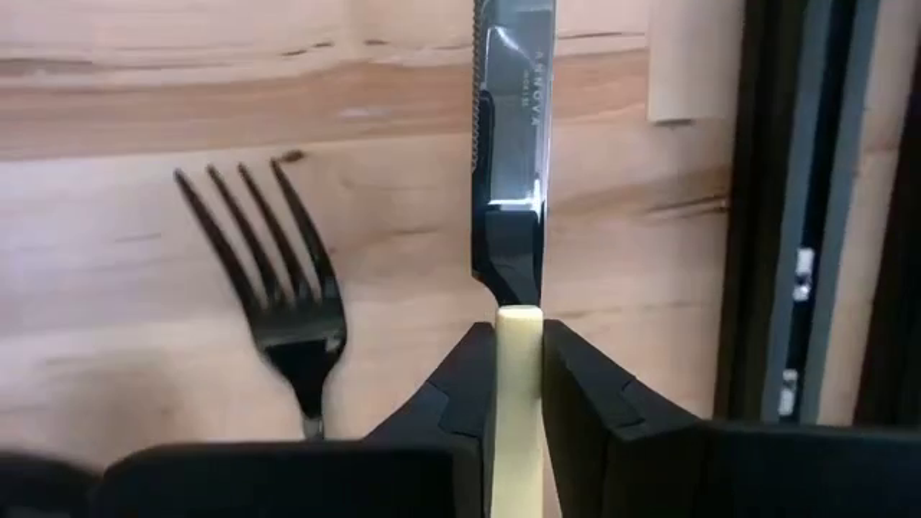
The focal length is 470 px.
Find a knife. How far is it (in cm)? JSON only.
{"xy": [513, 22], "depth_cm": 8.5}
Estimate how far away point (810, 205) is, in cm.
11.7
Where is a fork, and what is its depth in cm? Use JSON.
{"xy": [298, 318], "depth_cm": 12.2}
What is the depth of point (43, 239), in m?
0.110
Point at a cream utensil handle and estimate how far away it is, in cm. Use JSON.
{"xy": [515, 459], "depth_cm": 9.1}
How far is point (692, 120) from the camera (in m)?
0.119
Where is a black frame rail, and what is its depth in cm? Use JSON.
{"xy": [808, 42], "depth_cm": 10.7}
